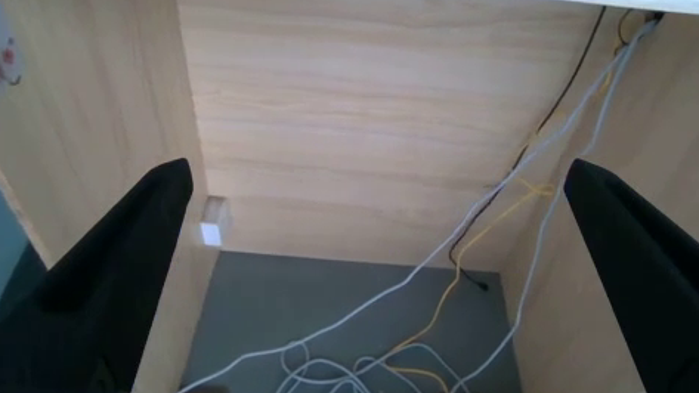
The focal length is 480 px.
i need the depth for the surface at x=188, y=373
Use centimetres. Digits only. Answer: 106.1
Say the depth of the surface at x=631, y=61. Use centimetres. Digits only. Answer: 79.0
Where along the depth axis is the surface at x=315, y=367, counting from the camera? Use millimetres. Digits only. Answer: 1081
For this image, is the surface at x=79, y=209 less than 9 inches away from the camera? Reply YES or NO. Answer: NO
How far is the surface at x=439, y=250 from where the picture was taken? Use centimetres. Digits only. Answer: 120.5
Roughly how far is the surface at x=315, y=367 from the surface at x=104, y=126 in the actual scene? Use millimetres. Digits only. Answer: 708
